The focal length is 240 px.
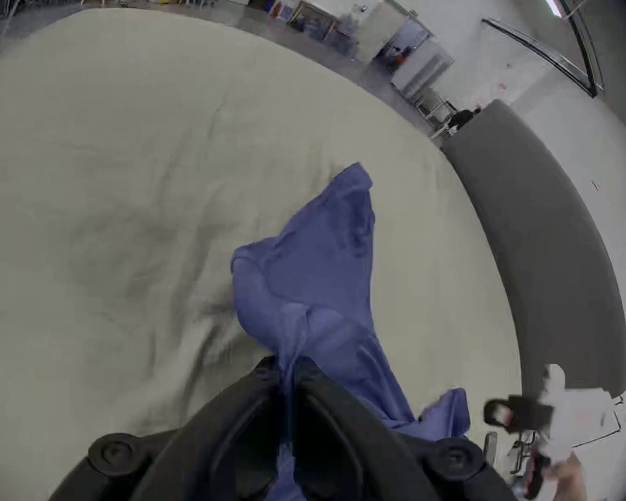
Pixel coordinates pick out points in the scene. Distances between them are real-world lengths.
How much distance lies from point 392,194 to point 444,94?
8.215 m

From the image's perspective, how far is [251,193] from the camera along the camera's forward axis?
11.52 inches

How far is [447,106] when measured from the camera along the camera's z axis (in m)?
4.625

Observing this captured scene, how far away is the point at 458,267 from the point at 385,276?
342 mm

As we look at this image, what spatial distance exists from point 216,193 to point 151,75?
32.0 cm

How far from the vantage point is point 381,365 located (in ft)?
0.929

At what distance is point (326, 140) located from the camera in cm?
46.1

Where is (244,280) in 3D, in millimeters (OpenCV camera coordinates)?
(-71, 31, 239)

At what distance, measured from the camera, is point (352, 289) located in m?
0.300

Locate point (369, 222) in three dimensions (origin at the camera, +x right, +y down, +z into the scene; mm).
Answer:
(94, -46, 387)

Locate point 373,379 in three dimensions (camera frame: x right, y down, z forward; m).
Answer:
(0.082, 0.167, 0.274)

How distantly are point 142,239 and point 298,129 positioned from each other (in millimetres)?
353

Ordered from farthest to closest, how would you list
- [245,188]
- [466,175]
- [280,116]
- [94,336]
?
[466,175] > [280,116] > [245,188] > [94,336]

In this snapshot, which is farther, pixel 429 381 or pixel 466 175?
pixel 466 175

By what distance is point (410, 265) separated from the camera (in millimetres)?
421

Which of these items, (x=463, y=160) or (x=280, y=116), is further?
(x=463, y=160)

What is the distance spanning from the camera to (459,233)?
2.224 ft

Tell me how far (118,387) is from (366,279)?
31.3 cm

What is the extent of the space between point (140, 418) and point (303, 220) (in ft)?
0.934

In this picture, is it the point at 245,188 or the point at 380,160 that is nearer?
the point at 245,188

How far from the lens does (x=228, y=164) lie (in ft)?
0.966

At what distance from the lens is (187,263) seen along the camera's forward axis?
0.696ft

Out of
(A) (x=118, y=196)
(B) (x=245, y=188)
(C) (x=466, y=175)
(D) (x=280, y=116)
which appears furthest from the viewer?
(C) (x=466, y=175)
